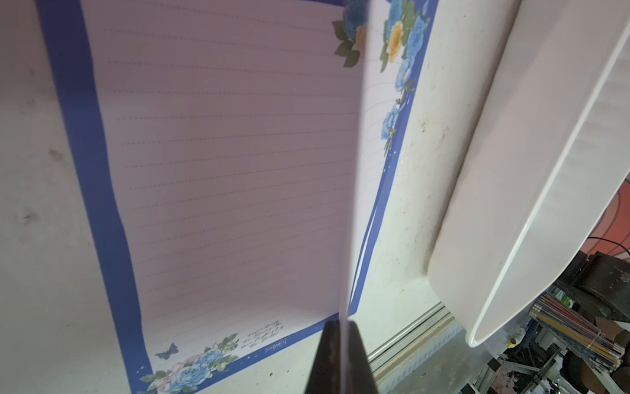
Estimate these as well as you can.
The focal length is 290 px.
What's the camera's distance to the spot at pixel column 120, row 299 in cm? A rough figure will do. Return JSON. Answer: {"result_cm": 15}
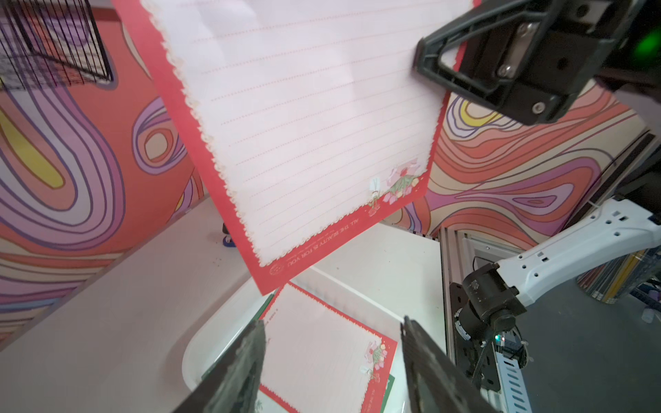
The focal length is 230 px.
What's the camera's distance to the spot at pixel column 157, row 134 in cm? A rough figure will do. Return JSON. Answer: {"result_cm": 58}
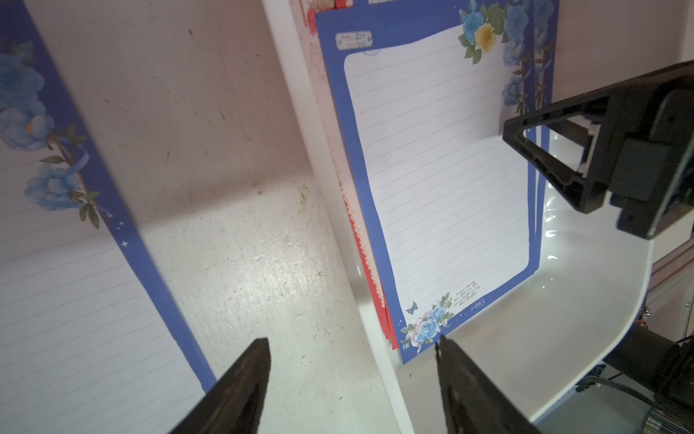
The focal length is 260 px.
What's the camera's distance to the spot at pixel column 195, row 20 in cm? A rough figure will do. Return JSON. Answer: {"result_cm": 12}
